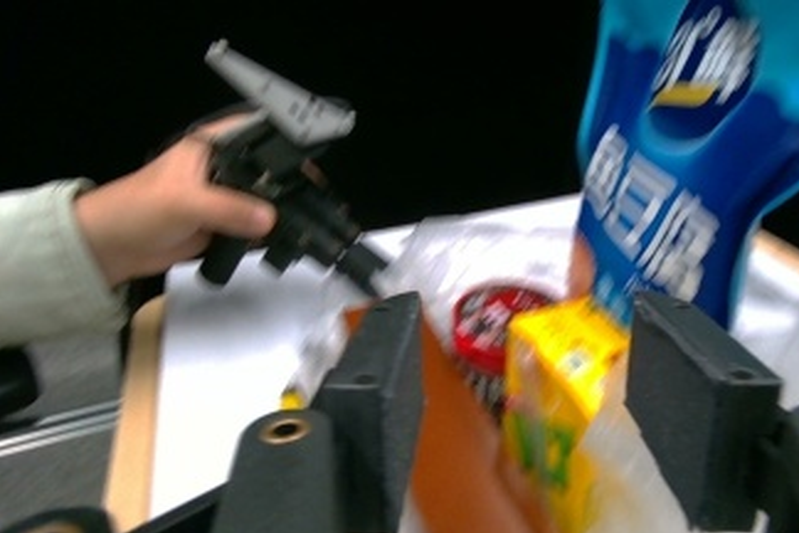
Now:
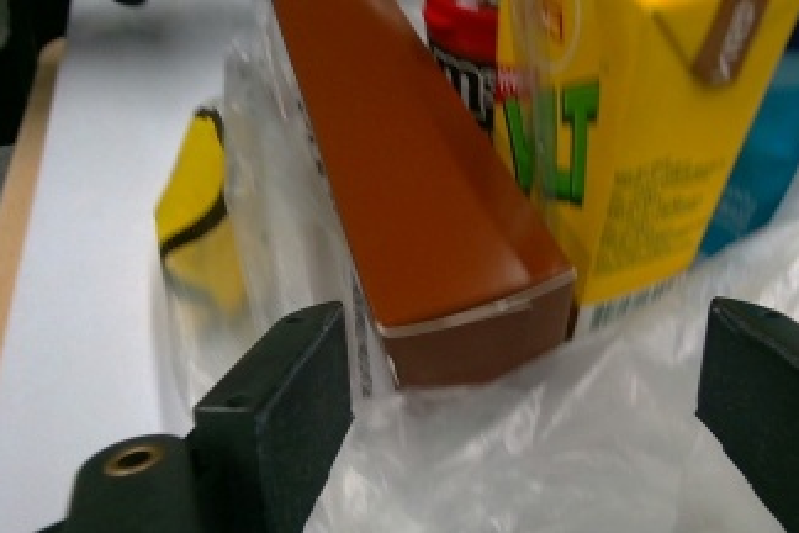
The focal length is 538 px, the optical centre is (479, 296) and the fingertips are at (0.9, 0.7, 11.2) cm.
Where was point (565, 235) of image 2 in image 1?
[555, 515]
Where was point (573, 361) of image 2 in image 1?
out of view
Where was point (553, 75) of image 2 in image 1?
[545, 414]
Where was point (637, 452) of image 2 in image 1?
out of view
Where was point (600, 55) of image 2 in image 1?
[573, 419]
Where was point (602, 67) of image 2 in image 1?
[575, 425]
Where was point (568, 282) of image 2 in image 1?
out of view
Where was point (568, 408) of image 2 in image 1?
out of view
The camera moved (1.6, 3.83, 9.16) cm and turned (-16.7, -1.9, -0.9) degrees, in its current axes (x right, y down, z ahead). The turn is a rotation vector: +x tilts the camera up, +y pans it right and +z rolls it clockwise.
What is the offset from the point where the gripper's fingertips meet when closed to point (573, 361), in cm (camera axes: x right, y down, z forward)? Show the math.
Match in image 1: out of view, so can't triangulate
Depth by eye: about 16.4 cm
Right of the camera = (x - centre x) * depth / focal length = (573 - 479) * 16.4 / 538 = 2.9 cm
Down from the camera = (y - centre y) * depth / focal length = (361 - 296) * 16.4 / 538 = 2.0 cm
From the fingertips = (right, down, depth) - fingertips = (2.9, 2.0, 16.4) - (0.9, 0.7, 11.2) = (2.0, 1.3, 5.2) cm
Would the fingertips close on that exact spot? no
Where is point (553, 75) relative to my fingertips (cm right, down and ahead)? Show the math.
Match in image 1: (545, 414)
Lens distortion: small
Corrected for the turn = (545, 414) rotated by (16.7, 1.9, 0.9) degrees = (561, 257)
Parallax in y = 257 - 75 = 182 px
Pixels from centre = 257 - 296 = -39 px
Depth = (focal length * move down - pixels from centre * move ahead) / parallax = (538 * 3.83 - (-39) * 9.16) / 182 = (2060.54 - (-357.24)) / 182 = 2417.78 / 182 = 13.3 cm
Right of the camera = (x - centre x) * depth / focal length = (553 - 479) * 13.3 / 538 = 1.8 cm
Down from the camera = (y - centre y) * depth / focal length = (75 - 296) * 13.3 / 538 = -5.5 cm
From the fingertips = (right, down, depth) - fingertips = (1.8, -5.5, 13.3) - (0.9, 0.7, 11.2) = (0.9, -6.2, 2.1) cm
Would the fingertips close on that exact spot? no
